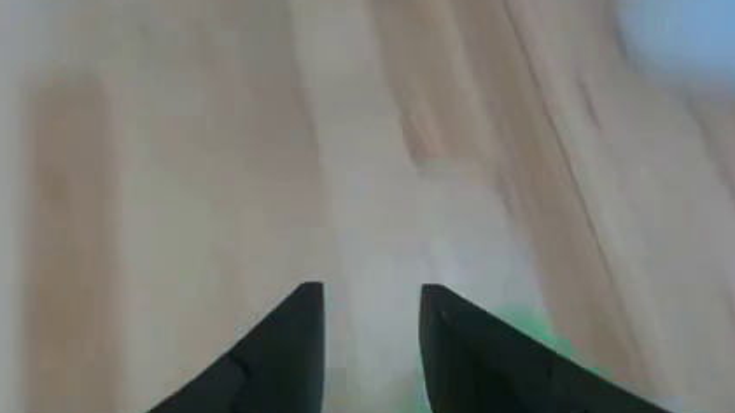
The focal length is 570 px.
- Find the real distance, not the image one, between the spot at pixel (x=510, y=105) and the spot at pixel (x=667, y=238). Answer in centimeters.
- 10 centimeters
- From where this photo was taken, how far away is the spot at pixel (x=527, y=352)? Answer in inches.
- 3 inches
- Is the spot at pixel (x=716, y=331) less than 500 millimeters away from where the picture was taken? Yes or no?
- yes
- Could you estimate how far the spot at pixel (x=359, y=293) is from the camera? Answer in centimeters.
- 24 centimeters
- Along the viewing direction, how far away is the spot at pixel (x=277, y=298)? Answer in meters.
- 0.24 meters
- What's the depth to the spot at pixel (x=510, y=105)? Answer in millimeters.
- 294 millimeters
